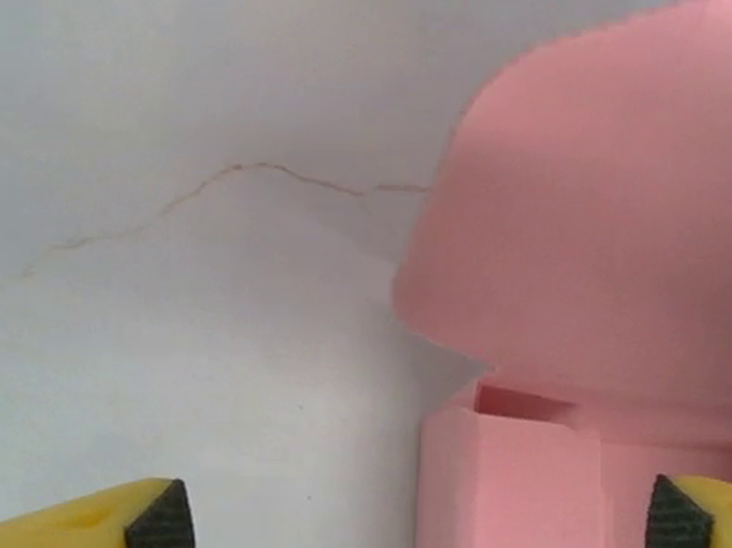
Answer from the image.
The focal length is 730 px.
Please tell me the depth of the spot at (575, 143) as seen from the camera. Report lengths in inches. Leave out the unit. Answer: 5.1
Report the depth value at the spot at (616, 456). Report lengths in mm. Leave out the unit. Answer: 224
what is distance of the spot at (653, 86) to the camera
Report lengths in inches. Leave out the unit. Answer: 4.8
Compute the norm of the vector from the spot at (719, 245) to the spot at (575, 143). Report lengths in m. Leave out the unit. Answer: 0.044
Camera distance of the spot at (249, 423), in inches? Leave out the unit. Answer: 7.8
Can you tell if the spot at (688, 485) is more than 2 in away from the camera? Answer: yes
